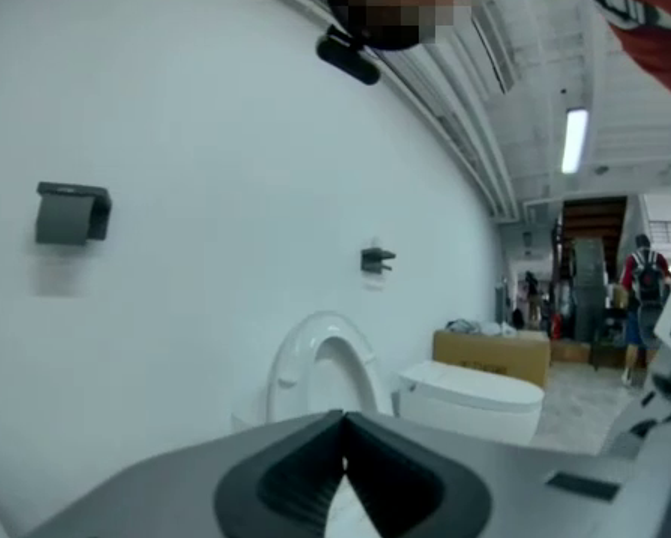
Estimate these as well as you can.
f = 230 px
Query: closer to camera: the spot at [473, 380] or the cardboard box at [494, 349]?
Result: spot at [473, 380]
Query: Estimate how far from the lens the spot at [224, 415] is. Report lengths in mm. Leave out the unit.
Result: 529
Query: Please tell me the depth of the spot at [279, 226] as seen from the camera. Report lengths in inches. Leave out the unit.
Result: 30.2
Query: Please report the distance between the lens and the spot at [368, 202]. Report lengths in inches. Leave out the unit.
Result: 43.6
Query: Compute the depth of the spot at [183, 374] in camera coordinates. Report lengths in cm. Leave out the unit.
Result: 48.9
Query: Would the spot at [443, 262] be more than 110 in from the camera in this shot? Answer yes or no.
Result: no
